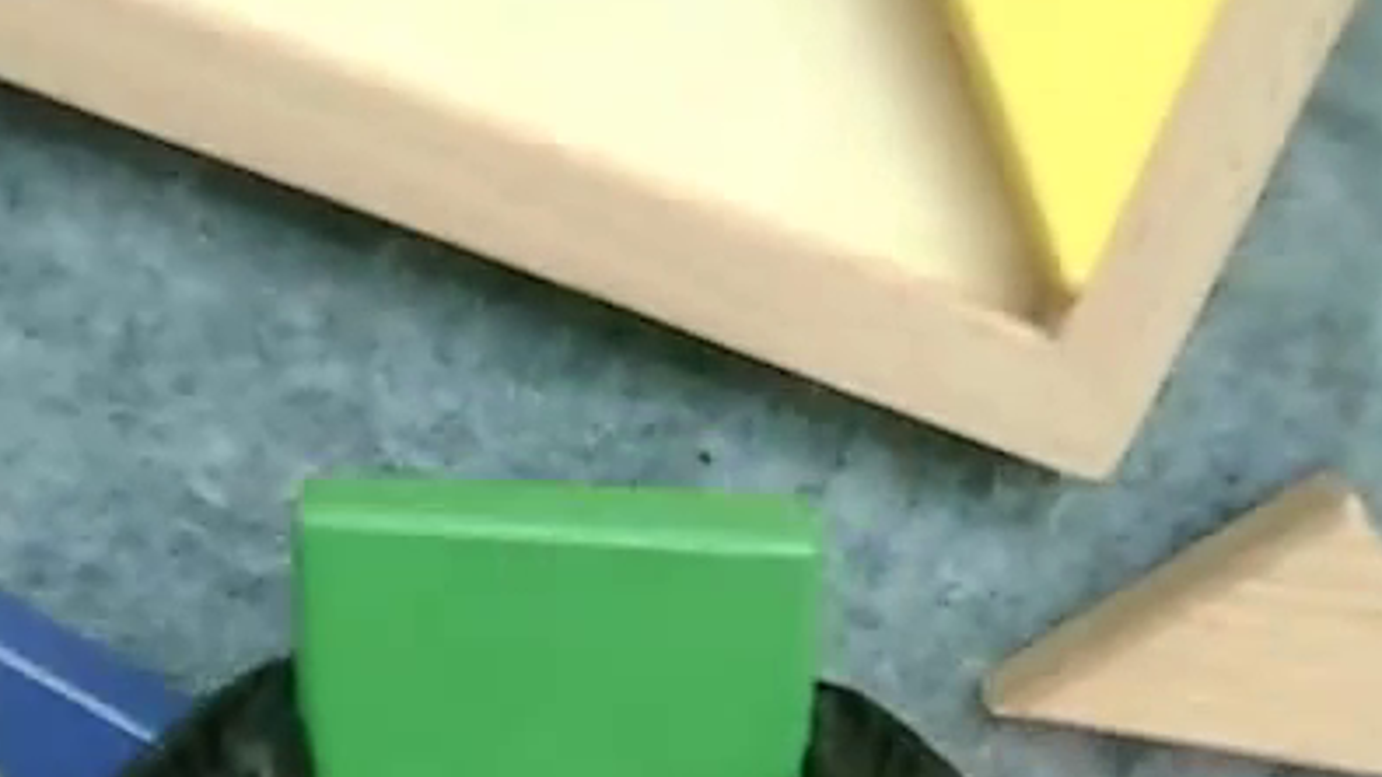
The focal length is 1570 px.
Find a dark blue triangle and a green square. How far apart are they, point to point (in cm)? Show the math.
Dark blue triangle: at (92, 705), depth ≈ 13.9 cm
Green square: at (558, 712), depth ≈ 11.5 cm
Offset in the image plane ≈ 4.2 cm
Depth offset = 13.9 - 11.5 = 2.4 cm
Total distance = sqrt(offset in the image plane^2 + depth offset^2) = sqrt(4.2^2 + 2.4^2) = 4.8 cm
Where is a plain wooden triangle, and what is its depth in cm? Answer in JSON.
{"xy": [1271, 652], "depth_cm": 13.2}
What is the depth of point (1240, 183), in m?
0.121
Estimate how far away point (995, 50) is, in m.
0.118
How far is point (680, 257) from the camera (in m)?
0.124
